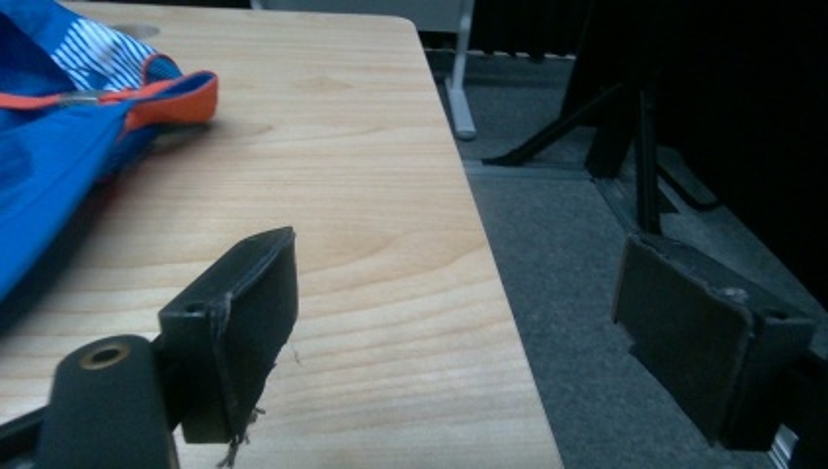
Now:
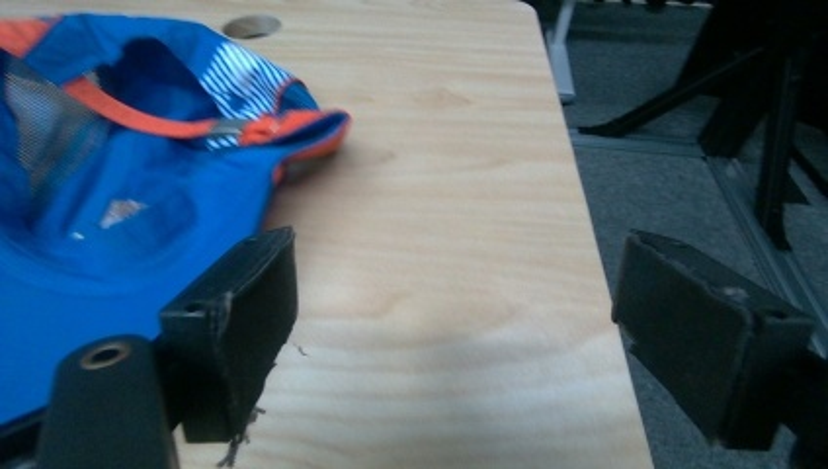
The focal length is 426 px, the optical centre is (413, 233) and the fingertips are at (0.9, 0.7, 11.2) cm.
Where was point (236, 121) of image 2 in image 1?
[93, 92]
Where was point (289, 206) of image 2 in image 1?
[157, 171]
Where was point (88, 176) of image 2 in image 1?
out of view
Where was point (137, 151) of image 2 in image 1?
out of view
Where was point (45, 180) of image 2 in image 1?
out of view
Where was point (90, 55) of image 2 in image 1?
out of view
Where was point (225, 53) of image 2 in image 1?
[81, 28]
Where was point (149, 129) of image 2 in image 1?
out of view
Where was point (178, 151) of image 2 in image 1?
[20, 122]
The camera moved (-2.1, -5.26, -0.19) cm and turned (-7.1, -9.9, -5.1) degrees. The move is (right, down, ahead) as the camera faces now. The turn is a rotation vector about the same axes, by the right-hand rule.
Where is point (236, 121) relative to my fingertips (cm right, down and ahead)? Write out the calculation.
Same point in image 1: (93, 92)
Lens distortion: small
With the camera's turn undone = (93, 92) rotated by (7.1, 9.9, 5.1) degrees = (198, 25)
Parallax in y = 25 - 121 = -96 px
Pixels from centre = 25 - 233 = -208 px
Depth = (focal length * move down - pixels from centre * move ahead) / parallax = (426 * (-5.26) - (-208) * (-0.19)) / (-96) = (-2240.76 - 39.52) / (-96) = -2280.28 / (-96) = 23.8 cm
Right of the camera = (x - centre x) * depth / focal length = (236 - 413) * 23.8 / 426 = -9.9 cm
Down from the camera = (y - centre y) * depth / focal length = (121 - 233) * 23.8 / 426 = -6.3 cm
From the fingertips = (right, down, depth) - fingertips = (-9.9, -6.3, 23.8) - (0.9, 0.7, 11.2) = (-10.8, -7.0, 12.6) cm
If I closed now, would that point be between the fingertips? no
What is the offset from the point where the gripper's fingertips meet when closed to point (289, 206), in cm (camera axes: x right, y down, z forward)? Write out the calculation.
Same point in image 1: (157, 171)
Lens distortion: small
With the camera's turn undone = (157, 171) rotated by (7.1, 9.9, 5.1) degrees = (251, 105)
Parallax in y = 105 - 206 = -101 px
Pixels from centre = 105 - 233 = -128 px
Depth = (focal length * move down - pixels from centre * move ahead) / parallax = (426 * (-5.26) - (-128) * (-0.19)) / (-101) = (-2240.76 - 24.32) / (-101) = -2265.08 / (-101) = 22.4 cm
Right of the camera = (x - centre x) * depth / focal length = (289 - 413) * 22.4 / 426 = -6.5 cm
Down from the camera = (y - centre y) * depth / focal length = (206 - 233) * 22.4 / 426 = -1.4 cm
From the fingertips = (right, down, depth) - fingertips = (-6.5, -1.4, 22.4) - (0.9, 0.7, 11.2) = (-7.4, -2.1, 11.2) cm
If I closed now, would that point be between the fingertips? no
